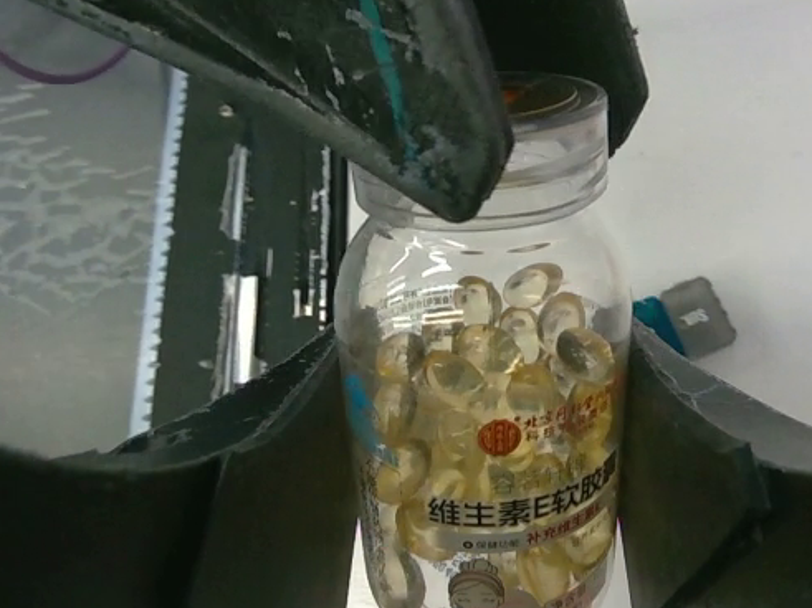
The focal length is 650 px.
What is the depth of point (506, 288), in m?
0.090
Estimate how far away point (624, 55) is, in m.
0.105
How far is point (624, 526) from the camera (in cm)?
12.0
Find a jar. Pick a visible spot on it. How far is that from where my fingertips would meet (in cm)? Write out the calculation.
Where the fingertips would meet: at (489, 318), depth ~ 14.9 cm
Jar: at (485, 326), depth ~ 9.0 cm
Forward = object depth - fingertip depth = 9.0 - 14.9 = -5.9 cm
Right of the fingertips ~ 0.0 cm
Down from the fingertips ~ -0.6 cm
Distance = sqrt(forward**2 + right**2 + down**2) = sqrt((-5.9)**2 + 0.0**2 + (-0.6)**2) = 5.9 cm
